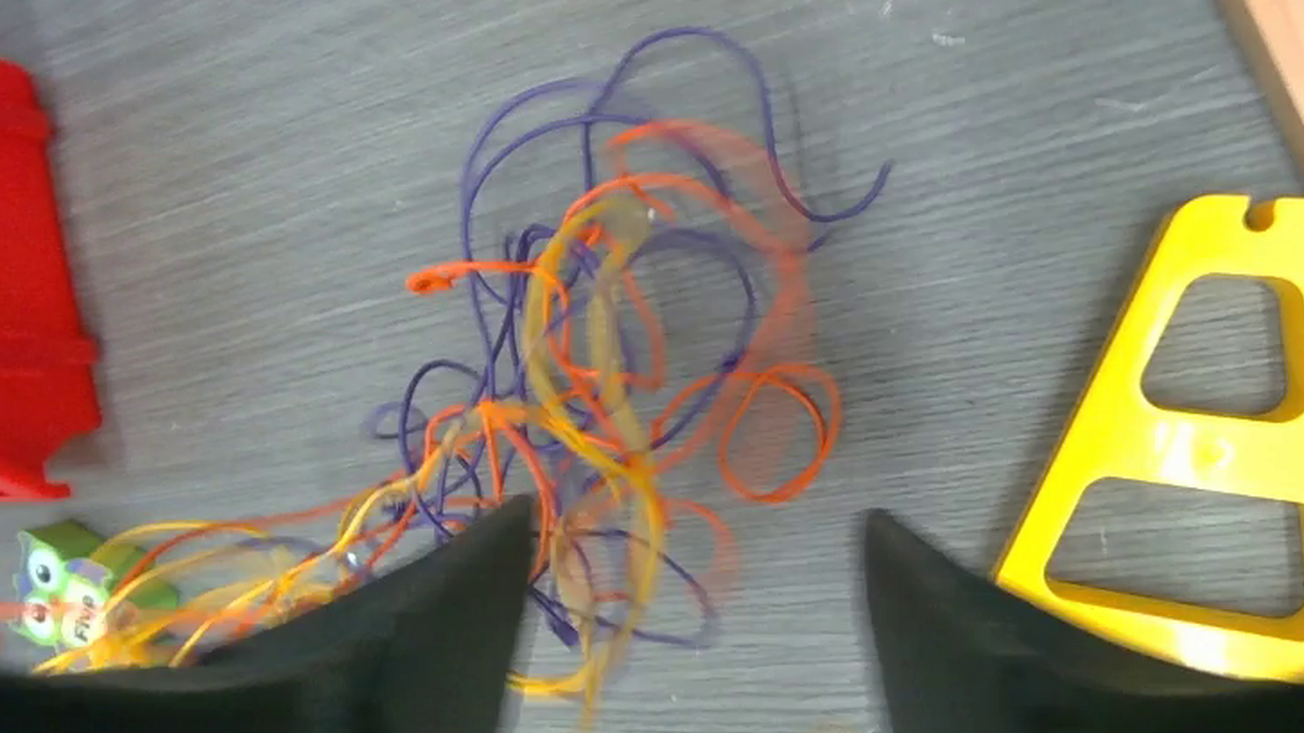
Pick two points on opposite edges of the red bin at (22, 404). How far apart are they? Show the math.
Actual size ≈ 16.7 cm
Opposite edges: (23, 72), (23, 499)
Apparent size = 499 - 72 = 427 px
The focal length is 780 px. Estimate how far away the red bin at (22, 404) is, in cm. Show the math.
Depth = focal length × actual size / apparent size = 780 × 16.7 / 427 = 30.5 cm
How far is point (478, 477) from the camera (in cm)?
27.0
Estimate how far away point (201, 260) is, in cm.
29.4
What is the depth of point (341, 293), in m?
0.277
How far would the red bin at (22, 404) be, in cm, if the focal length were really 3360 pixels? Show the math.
Depth = focal length × actual size / apparent size = 3360 × 16.7 / 427 = 131.4 cm
